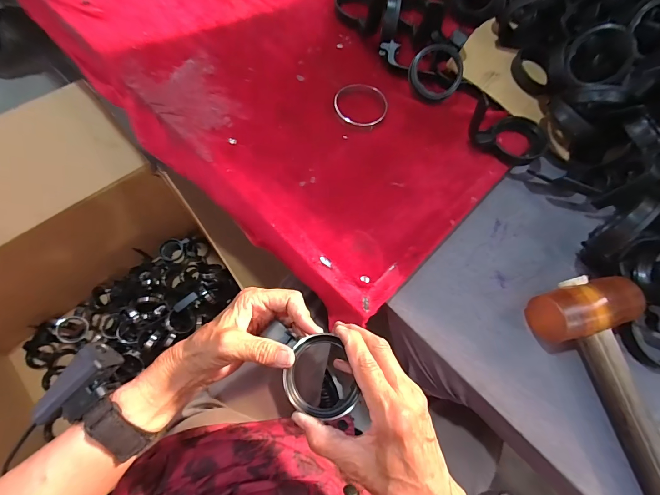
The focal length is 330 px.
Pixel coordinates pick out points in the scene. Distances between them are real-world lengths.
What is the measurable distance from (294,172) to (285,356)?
8.96 inches

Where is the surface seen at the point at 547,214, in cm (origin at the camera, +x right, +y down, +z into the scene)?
(29.3, -4.4, 44.4)

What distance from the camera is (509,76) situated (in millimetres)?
472

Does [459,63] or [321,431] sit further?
[459,63]

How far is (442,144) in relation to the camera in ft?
1.486

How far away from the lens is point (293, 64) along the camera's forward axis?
472 mm

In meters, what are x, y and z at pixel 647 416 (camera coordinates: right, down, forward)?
(0.320, 0.170, 0.332)

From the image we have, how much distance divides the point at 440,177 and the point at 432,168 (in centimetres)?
1.7

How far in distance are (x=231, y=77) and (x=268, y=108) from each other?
0.074 meters

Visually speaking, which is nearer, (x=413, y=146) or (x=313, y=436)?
(x=313, y=436)

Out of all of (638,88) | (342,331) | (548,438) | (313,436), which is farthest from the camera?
(638,88)

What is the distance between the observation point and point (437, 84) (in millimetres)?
484

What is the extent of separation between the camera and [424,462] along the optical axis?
0.799 ft

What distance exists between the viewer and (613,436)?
1.160ft

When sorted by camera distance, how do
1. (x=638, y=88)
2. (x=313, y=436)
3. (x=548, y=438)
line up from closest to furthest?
(x=313, y=436) < (x=548, y=438) < (x=638, y=88)

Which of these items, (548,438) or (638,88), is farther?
(638,88)

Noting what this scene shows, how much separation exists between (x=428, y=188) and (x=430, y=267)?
0.340 feet

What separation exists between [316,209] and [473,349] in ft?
0.788

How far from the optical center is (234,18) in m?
0.495

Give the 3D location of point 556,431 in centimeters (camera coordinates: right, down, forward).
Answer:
(24.1, 19.6, 35.0)

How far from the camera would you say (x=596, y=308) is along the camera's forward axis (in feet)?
1.128

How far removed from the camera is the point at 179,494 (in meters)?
0.343

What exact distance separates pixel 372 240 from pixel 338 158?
0.392 feet
